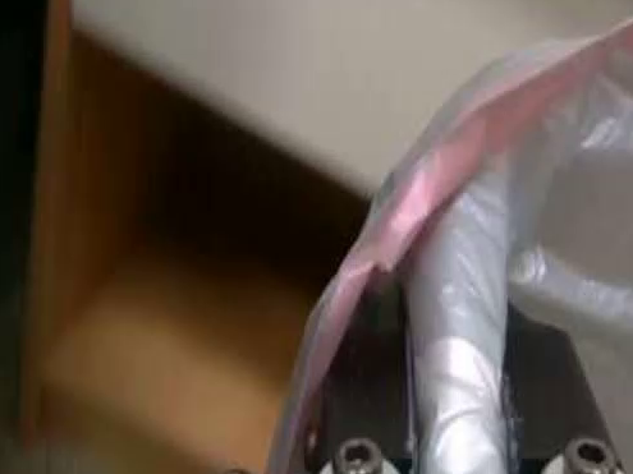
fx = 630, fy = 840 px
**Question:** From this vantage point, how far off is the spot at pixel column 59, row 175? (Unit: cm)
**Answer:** Approximately 39.9 centimeters.

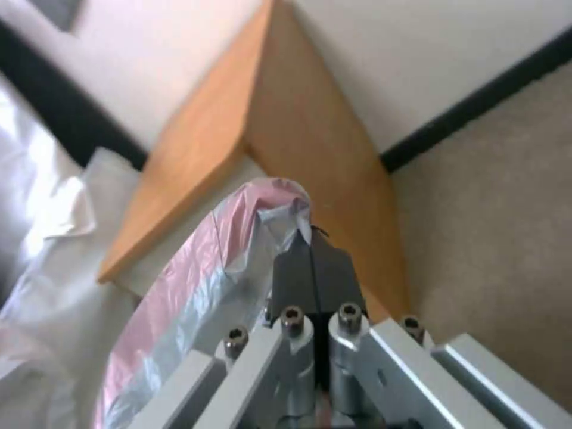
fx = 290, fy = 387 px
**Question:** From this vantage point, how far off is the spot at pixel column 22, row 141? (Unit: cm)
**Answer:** Approximately 57.6 centimeters.

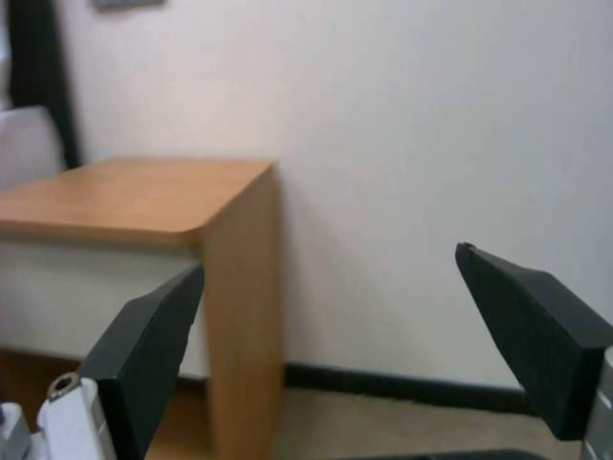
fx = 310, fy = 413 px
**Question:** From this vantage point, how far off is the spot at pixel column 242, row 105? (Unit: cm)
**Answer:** Approximately 64.1 centimeters.

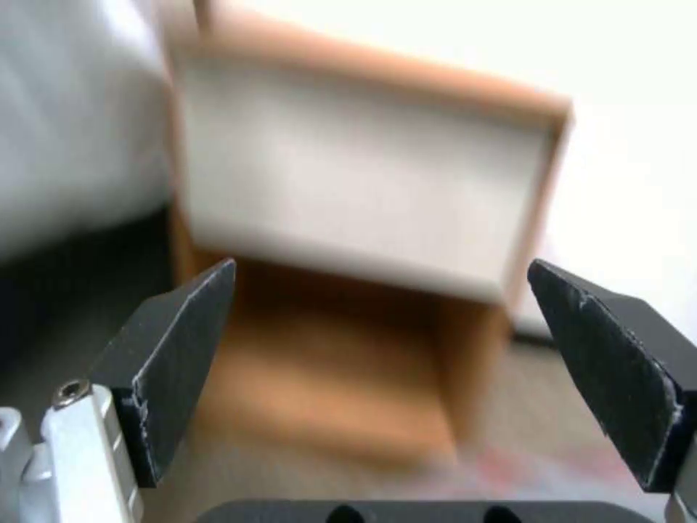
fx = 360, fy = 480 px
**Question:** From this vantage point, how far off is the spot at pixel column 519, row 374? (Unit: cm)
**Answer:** Approximately 76.0 centimeters.

